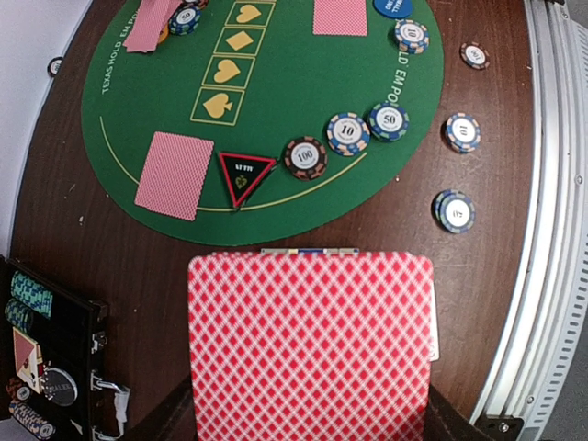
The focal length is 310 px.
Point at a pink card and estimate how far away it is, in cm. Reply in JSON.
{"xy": [176, 163], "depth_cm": 31.7}
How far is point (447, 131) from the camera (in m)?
0.28
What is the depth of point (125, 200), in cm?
32.3
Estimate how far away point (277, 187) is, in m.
0.31
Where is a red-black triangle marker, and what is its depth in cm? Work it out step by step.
Position in the image: (245, 170)
Edge pixels: (226, 180), (272, 168)
Apparent size = √((272 − 226)² + (180 − 168)²) = 48 px
Real size ≈ 4.7 cm
Depth = focal length × real size ÷ apparent size = 310 × 4.7 ÷ 48 = 30.4 cm
